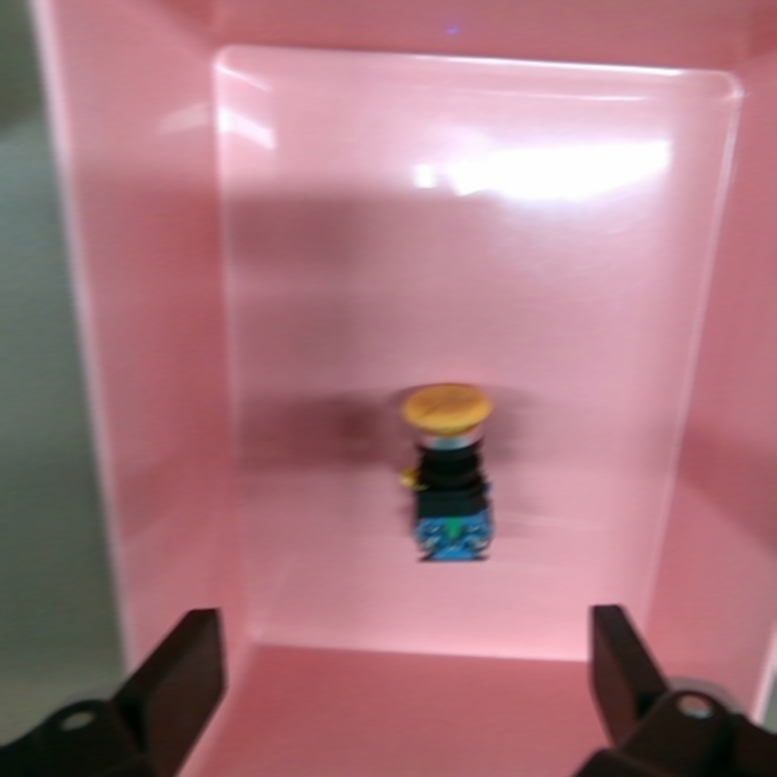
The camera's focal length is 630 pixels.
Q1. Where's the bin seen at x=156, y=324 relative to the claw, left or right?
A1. left

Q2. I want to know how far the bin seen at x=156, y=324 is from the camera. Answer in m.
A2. 0.241

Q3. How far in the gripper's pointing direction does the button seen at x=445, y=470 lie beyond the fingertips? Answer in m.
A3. 0.124

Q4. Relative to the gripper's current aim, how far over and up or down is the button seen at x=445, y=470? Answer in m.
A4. right 0.011; up 0.009

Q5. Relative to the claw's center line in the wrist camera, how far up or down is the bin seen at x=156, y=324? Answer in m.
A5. up 0.076

